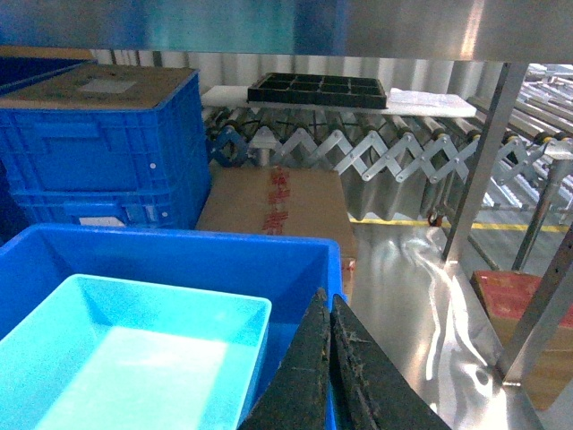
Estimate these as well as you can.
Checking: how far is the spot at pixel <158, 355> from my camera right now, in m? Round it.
Looks like 0.55 metres.
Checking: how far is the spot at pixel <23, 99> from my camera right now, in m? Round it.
Looks like 0.67 metres.
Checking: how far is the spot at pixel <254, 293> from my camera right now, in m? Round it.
Looks like 0.58 metres.
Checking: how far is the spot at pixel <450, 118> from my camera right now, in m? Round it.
Looks like 1.26 metres.
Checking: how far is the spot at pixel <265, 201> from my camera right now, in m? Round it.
Looks like 0.97 metres.
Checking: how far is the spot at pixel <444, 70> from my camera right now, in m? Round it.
Looks like 1.59 metres.
